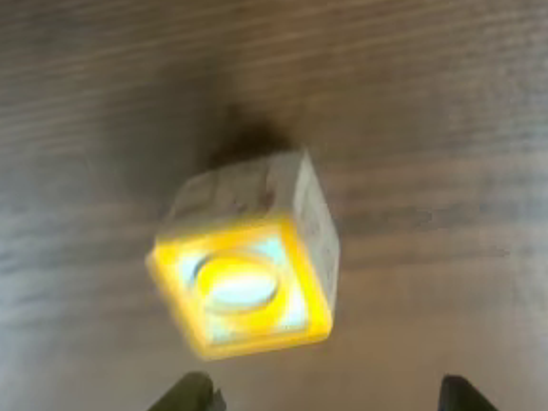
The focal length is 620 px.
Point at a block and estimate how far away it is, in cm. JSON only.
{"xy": [244, 257], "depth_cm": 12.3}
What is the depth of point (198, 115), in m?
0.141
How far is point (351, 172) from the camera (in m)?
0.145
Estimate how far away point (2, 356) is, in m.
0.182
